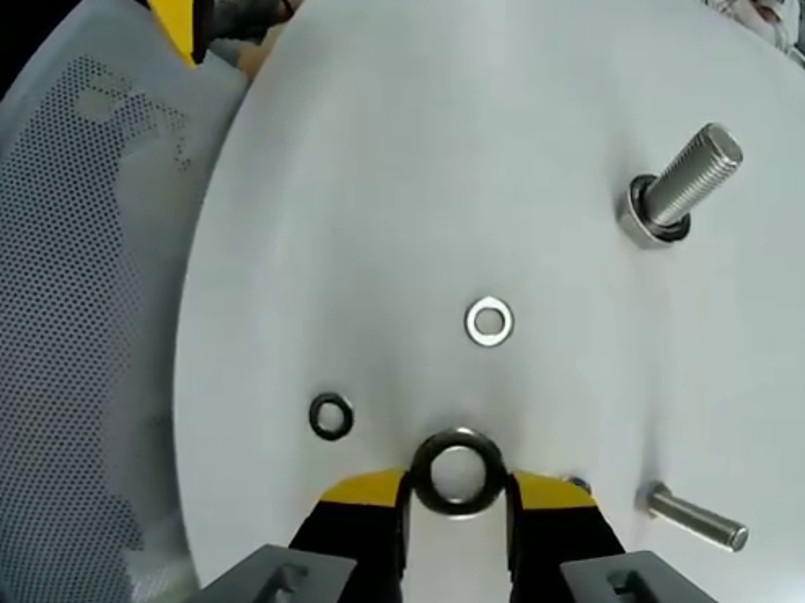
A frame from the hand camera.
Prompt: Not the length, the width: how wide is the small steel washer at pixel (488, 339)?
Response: 1.8 cm

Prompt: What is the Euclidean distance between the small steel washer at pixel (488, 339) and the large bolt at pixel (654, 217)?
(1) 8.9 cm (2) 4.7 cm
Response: (1)

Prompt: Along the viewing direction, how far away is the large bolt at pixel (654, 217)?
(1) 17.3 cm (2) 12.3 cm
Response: (2)

